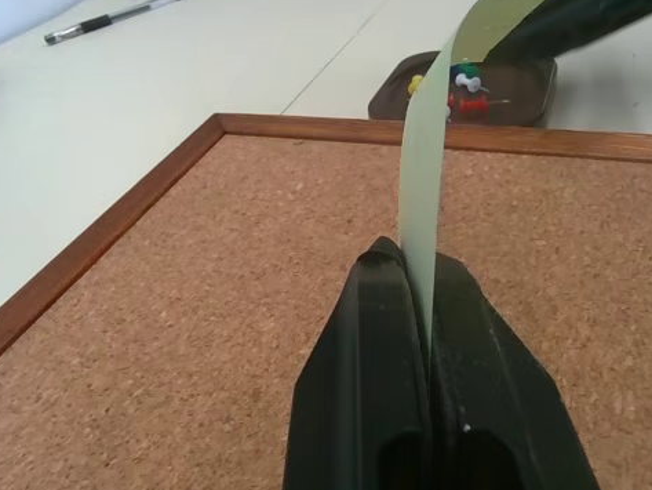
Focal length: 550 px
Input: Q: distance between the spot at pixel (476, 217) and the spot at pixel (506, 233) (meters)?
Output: Roughly 0.014 m.
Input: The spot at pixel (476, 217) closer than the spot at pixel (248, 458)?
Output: Nope.
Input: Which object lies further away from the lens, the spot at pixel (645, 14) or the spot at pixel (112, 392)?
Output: The spot at pixel (645, 14).
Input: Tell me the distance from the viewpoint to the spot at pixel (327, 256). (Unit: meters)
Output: Roughly 0.193 m.
